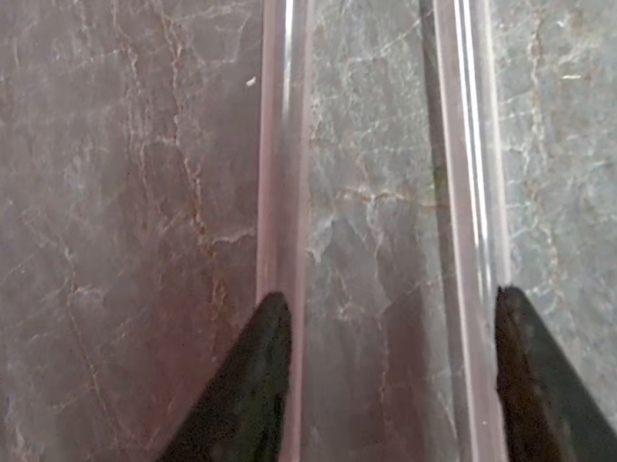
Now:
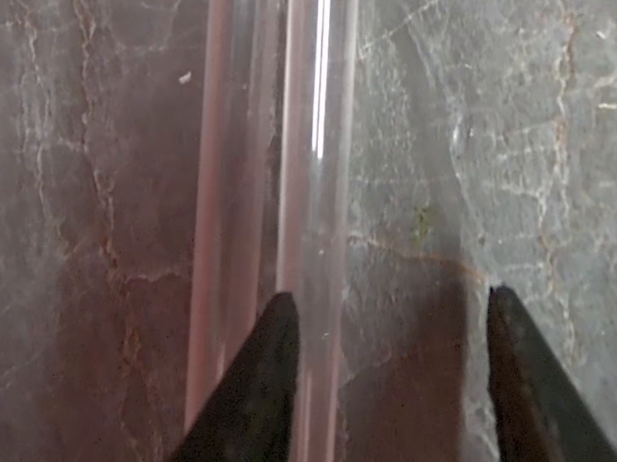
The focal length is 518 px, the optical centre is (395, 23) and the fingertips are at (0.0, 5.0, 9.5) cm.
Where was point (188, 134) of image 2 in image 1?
[254, 126]
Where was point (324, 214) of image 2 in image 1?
[362, 177]
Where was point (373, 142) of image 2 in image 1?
[395, 119]
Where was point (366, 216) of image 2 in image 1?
[393, 177]
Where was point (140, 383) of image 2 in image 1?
[226, 323]
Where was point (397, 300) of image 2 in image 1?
[420, 240]
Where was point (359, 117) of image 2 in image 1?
[384, 101]
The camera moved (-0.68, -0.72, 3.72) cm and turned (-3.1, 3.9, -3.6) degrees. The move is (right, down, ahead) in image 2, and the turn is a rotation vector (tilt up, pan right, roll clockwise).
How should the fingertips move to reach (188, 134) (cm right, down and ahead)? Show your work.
Match in image 1: (254, 126)
Lens distortion: small
With the camera's turn undone = (254, 126) rotated by (3.1, -3.9, 3.6) degrees = (211, 89)
Disparity in y = 89 − 134 = -45 px
Pixels from centre = 89 − 23 = 66 px
Depth = (focal length × move down − pixels from centre × move ahead) / disparity = (518 × (-0.72) − 66 × 3.72) / (-45) = (-372.96 − 245.52) / (-45) = -618.48 / (-45) = 13.7 cm
Right of the camera ≈ -5.5 cm
Down from the camera ≈ 2.8 cm
From the fingertips = (right, down, depth) − fingertips = (-5.5, 2.8, 13.7) − (0.0, 5.0, 9.5) = (-5.5, -2.2, 4.2) cm
Between the fingers? no
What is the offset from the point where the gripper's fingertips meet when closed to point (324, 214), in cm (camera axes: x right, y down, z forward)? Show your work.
Match in image 1: (362, 177)
Lens distortion: small
With the camera's turn undone = (362, 177) rotated by (3.1, -3.9, 3.6) degrees = (318, 145)
Disparity in y = 145 − 214 = -69 px
Pixels from centre = 145 − 23 = 122 px
Depth = (focal length × move down − pixels from centre × move ahead) / disparity = (518 × (-0.72) − 122 × 3.72) / (-69) = (-372.96 − 453.84) / (-69) = -826.8 / (-69) = 12.0 cm
Right of the camera ≈ -1.6 cm
Down from the camera ≈ 4.2 cm
From the fingertips = (right, down, depth) − fingertips = (-1.6, 4.2, 12.0) − (0.0, 5.0, 9.5) = (-1.6, -0.8, 2.5) cm
Between the fingers? no
